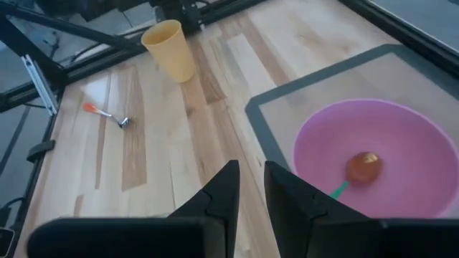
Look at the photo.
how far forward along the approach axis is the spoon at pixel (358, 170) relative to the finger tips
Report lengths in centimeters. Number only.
14.5

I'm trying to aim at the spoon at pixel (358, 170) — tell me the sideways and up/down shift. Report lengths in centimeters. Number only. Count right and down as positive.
(14.1, 8.6)

